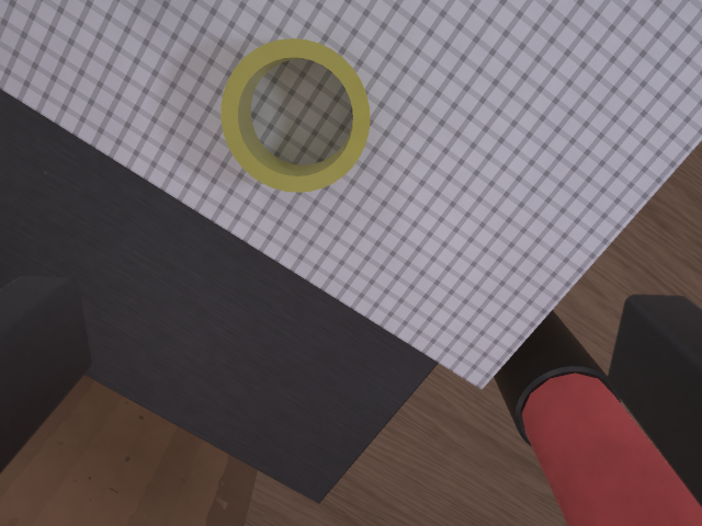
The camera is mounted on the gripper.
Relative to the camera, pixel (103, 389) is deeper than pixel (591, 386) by 34.4 centimeters.
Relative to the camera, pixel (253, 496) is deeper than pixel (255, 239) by 104.4 centimeters.
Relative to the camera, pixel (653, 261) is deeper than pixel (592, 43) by 86.3 centimeters.
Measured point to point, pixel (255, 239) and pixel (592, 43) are 28.8 centimeters apart.
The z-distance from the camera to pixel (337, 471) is 51.4 centimeters.
